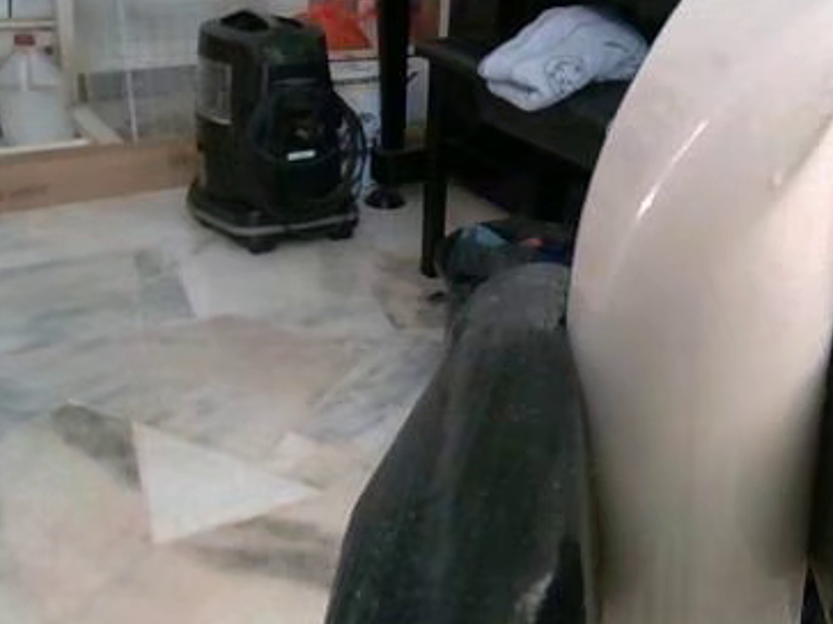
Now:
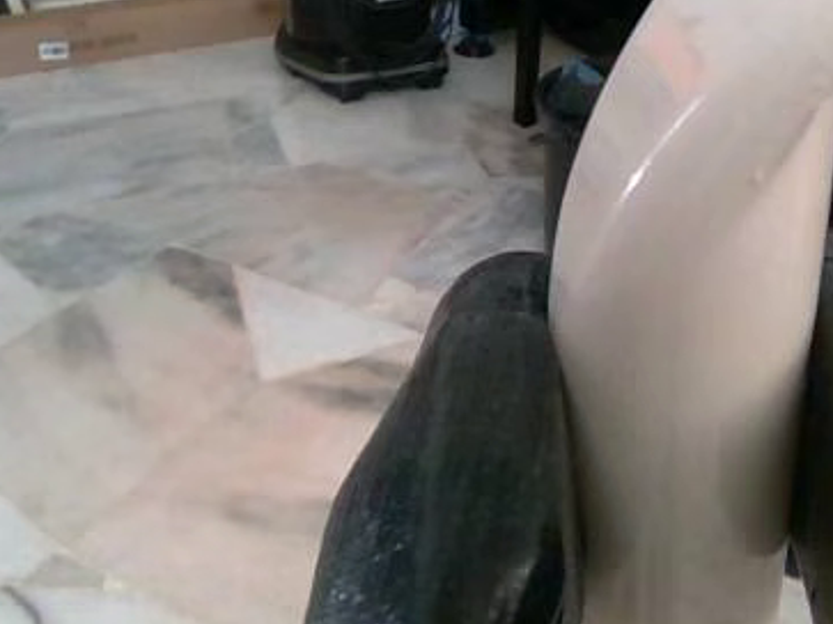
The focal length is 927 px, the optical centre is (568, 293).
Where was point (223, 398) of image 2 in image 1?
[113, 563]
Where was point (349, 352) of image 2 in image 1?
[248, 511]
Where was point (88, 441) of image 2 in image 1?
out of view
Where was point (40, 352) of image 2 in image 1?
out of view
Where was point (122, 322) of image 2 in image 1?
[11, 484]
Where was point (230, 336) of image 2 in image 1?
[125, 497]
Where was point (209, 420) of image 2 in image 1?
[97, 588]
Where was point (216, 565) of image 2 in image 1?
out of view
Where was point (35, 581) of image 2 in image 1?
out of view
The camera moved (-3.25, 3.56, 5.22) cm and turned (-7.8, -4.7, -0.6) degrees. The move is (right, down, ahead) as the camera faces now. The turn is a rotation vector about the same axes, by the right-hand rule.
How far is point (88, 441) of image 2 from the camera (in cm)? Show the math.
Match in image 1: out of view, so can't triangulate
Depth ≈ 102.4 cm
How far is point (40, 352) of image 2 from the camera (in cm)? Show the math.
Match in image 1: out of view, so can't triangulate
Depth ≈ 113.7 cm
